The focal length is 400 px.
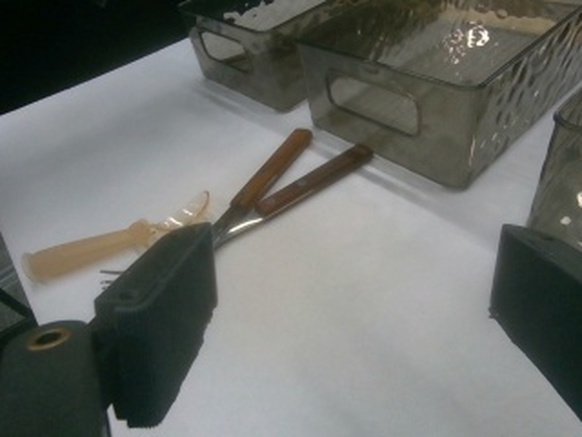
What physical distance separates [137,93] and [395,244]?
362 millimetres

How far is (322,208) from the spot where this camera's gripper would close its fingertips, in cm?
16.2

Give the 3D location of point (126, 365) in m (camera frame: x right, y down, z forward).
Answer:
(-0.027, 0.024, 0.067)

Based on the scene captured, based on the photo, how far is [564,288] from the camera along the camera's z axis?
7.2cm

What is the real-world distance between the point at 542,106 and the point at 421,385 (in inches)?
9.08

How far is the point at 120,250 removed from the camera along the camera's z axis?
279 mm

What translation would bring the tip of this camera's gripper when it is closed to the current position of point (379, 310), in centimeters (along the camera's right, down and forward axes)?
(3.1, 4.3, 9.8)

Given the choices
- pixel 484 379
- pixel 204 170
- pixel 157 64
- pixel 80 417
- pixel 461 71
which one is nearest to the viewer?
pixel 80 417

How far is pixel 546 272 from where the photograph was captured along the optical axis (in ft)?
0.251

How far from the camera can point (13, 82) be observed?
105.8cm

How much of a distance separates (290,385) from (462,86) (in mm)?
179

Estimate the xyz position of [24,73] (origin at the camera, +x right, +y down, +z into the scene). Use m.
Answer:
(-0.677, -0.369, 1.050)

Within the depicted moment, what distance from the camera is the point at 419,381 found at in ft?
0.588

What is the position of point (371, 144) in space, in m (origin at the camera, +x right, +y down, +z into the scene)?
(0.061, -0.056, 0.296)

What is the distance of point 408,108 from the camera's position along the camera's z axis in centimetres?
25.0

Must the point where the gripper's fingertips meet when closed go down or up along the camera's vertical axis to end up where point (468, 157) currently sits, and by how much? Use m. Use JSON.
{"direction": "up", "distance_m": 0.044}

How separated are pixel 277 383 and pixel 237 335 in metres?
0.036

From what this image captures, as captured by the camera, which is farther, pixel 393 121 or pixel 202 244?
pixel 393 121

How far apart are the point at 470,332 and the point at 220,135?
26.7 centimetres

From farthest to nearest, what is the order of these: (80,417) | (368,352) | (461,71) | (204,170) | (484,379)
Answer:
(461,71) > (204,170) > (368,352) > (484,379) > (80,417)

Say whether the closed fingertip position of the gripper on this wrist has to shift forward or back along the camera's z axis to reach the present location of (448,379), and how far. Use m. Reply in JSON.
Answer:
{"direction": "forward", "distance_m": 0.066}

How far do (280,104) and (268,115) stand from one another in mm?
17

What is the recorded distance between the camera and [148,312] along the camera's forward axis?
66 millimetres

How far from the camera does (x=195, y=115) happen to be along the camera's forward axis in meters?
0.402

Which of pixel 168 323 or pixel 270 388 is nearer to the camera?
pixel 168 323

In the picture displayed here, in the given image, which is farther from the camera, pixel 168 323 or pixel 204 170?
pixel 204 170

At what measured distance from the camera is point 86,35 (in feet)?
3.365
